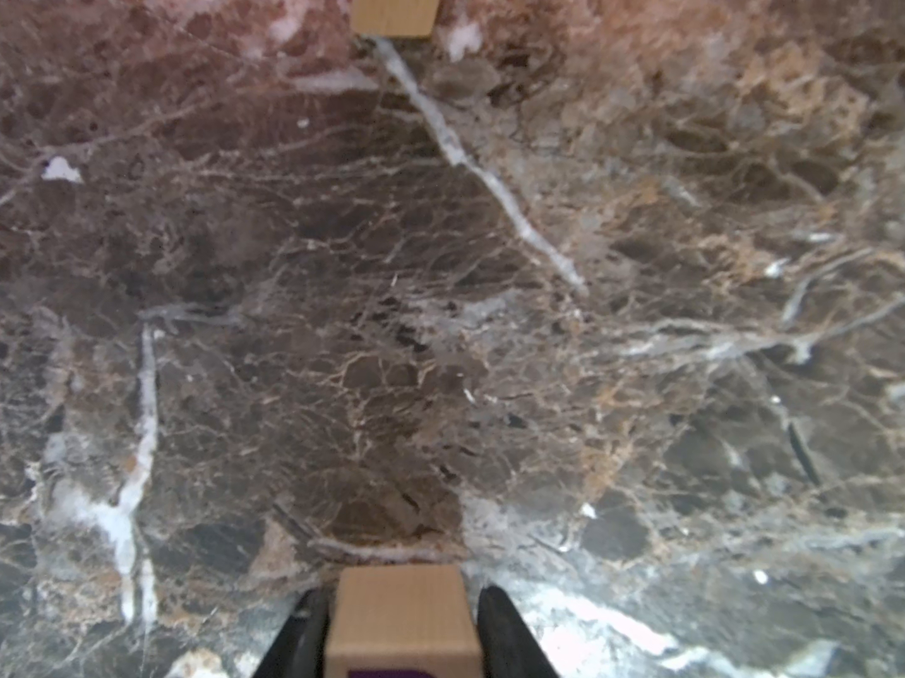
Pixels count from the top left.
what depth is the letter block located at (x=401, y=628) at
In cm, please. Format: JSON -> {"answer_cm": 8.0}
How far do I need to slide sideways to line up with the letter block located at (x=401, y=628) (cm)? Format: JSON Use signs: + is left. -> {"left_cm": -0.1}
